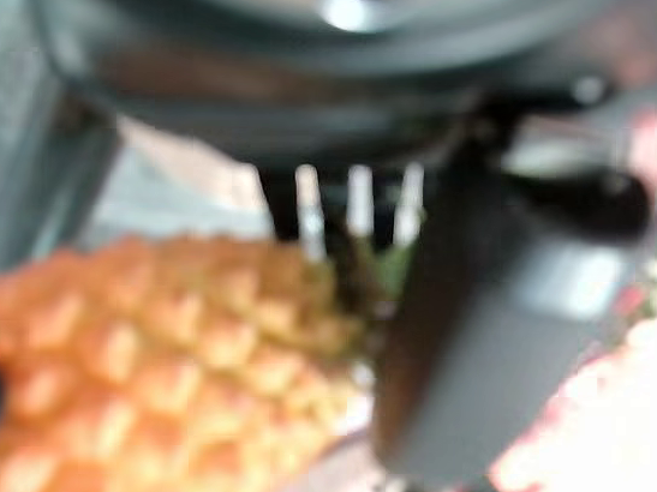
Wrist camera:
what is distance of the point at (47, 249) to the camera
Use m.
0.27m
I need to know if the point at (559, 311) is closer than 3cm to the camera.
No
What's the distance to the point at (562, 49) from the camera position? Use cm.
5cm
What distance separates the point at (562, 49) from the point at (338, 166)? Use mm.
42mm
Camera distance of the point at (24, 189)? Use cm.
24cm
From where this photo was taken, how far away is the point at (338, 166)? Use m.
0.08m
